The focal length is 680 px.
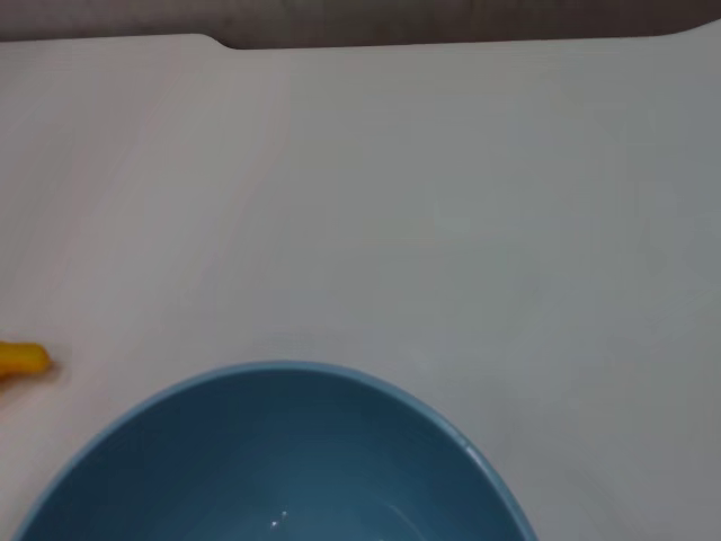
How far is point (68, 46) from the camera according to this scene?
0.585 meters

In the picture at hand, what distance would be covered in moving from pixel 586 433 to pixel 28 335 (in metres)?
0.299

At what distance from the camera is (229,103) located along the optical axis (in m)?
0.481

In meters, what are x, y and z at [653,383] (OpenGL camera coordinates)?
(0.121, -0.047, -0.292)

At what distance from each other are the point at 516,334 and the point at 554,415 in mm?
44

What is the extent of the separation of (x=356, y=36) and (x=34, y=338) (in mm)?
320

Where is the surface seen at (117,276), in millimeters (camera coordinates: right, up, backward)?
(-145, -3, -399)

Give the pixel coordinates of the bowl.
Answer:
(283, 462)

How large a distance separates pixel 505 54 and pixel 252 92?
17.5cm

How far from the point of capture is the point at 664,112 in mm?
385

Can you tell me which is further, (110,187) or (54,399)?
(110,187)

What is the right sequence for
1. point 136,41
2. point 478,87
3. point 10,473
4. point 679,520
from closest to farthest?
1. point 679,520
2. point 10,473
3. point 478,87
4. point 136,41

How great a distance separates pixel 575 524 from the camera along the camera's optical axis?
26.5 cm

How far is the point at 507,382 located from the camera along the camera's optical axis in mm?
307

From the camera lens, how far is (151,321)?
37.2 cm

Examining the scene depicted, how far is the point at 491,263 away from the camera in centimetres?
34.8

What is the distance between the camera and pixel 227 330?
0.358 metres

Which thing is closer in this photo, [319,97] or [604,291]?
[604,291]
